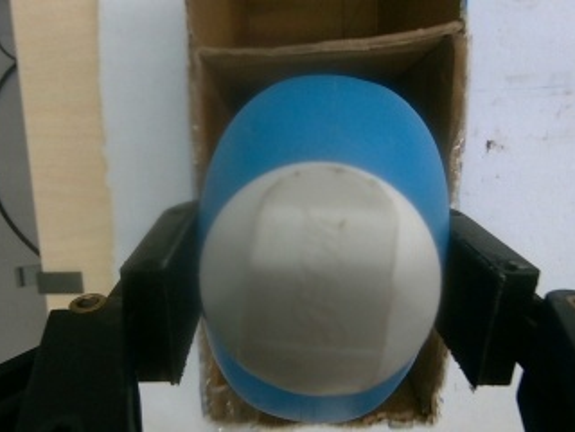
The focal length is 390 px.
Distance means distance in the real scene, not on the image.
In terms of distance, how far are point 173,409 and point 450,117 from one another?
1.084ft

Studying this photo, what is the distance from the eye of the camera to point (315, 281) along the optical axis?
6.8cm

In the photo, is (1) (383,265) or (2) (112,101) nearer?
(1) (383,265)

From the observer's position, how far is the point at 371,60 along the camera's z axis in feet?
0.52

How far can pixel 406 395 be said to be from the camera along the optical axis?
0.17 meters

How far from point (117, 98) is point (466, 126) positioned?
0.28m

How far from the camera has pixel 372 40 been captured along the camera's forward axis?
0.463 ft

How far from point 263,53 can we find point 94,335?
0.12 meters

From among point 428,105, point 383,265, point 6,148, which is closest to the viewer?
point 383,265

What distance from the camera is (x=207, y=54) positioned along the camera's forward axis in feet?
0.47

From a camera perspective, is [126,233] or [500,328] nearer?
[500,328]

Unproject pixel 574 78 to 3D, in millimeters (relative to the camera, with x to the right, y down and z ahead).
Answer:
(208, -100, 290)

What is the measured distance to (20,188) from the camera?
3.405 feet

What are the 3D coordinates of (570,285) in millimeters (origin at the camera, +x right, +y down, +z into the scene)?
(220, 54, 310)

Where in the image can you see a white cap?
[320, 288]

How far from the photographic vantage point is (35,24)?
31.7 cm

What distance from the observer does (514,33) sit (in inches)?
11.34

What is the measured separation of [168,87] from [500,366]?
0.984 feet
